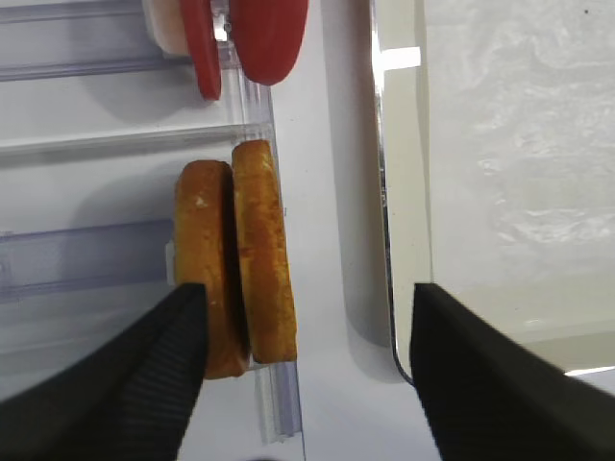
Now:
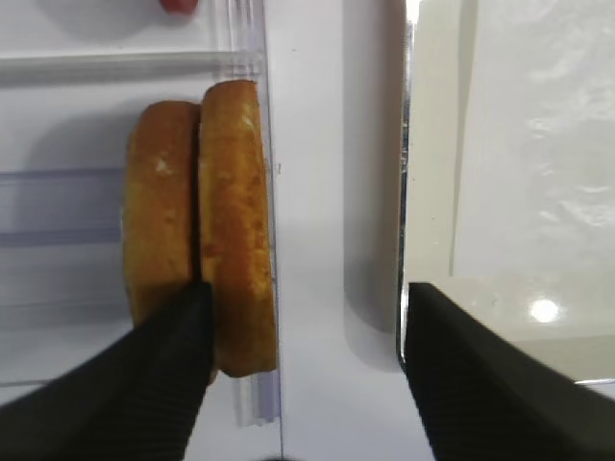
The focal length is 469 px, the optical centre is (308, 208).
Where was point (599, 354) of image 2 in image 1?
[569, 357]
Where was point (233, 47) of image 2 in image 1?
[246, 121]
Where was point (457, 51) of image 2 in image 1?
[416, 113]
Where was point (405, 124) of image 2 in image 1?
[382, 169]
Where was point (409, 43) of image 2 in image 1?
[379, 110]
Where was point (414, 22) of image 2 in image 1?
[381, 95]
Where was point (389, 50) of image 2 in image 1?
[364, 115]
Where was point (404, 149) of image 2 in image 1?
[382, 188]
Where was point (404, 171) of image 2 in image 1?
[384, 205]
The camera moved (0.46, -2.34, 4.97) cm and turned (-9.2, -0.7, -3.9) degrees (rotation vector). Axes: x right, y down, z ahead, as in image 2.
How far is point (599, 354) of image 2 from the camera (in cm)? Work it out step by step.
Match in image 1: (569, 357)
Lens distortion: small
Corrected for the turn = (569, 357) rotated by (9.2, 0.7, 3.9) degrees = (558, 295)
Parallax in y = 295 - 354 = -59 px
Pixels from centre = 295 - 208 = 87 px
Depth = (focal length * move down - pixels from centre * move ahead) / parallax = (469 * (-2.34) - 87 * 4.97) / (-59) = (-1097.46 - 432.39) / (-59) = -1529.85 / (-59) = 25.9 cm
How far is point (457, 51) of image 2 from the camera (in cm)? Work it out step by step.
Match in image 1: (416, 113)
Lens distortion: small
Corrected for the turn = (416, 113) rotated by (9.2, 0.7, 3.9) degrees = (436, 39)
Parallax in x = 436 - 457 = -21 px
Pixels from centre = 436 - 308 = 128 px
Depth = (focal length * move right - pixels from centre * move ahead) / parallax = (469 * 0.46 - 128 * 4.97) / (-21) = (215.74 - 636.16) / (-21) = -420.42 / (-21) = 20.0 cm
